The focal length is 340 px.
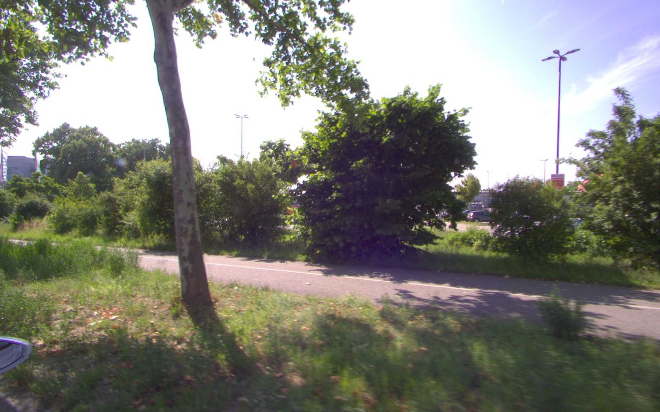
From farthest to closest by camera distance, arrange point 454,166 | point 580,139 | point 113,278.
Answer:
point 454,166, point 580,139, point 113,278

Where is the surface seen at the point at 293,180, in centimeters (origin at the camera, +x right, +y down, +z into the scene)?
(-116, -95, 1051)

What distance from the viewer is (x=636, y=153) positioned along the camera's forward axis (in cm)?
719

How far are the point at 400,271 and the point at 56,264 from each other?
8.53 m

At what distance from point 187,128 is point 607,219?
359 inches

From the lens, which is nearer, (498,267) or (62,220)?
(498,267)

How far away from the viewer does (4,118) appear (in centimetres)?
1483

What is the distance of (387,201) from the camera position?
8.70 metres

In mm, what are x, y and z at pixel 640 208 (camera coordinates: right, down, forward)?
(6661, -87, 7240)

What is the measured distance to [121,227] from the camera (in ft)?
59.5

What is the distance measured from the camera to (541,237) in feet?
30.1

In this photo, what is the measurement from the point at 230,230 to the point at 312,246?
5.99 m

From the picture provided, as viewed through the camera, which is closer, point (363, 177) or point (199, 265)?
point (199, 265)

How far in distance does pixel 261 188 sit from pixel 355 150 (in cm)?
498

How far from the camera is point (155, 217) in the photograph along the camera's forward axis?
15.4 m

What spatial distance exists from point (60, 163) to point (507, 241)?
292 ft

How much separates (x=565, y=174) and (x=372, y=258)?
838 inches

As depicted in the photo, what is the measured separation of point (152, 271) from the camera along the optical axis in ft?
27.1

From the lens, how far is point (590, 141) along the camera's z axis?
829cm

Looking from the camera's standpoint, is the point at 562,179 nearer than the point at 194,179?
No

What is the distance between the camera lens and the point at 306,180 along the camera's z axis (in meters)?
11.2

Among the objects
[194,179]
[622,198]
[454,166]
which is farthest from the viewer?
[454,166]

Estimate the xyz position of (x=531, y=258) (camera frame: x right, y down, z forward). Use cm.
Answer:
(510, 111, 854)
